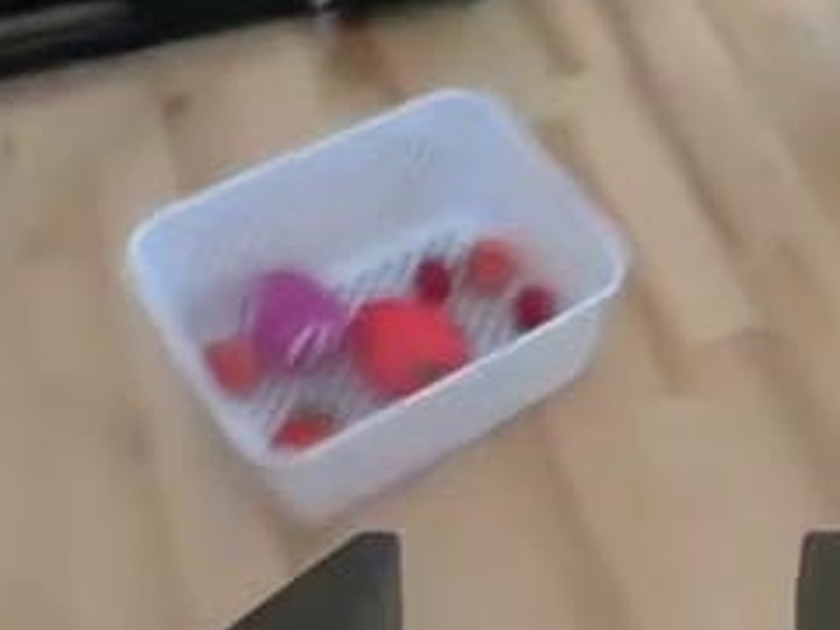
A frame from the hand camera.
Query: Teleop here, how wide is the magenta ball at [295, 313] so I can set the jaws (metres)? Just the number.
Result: 0.049
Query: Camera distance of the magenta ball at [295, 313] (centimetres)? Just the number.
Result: 54.1
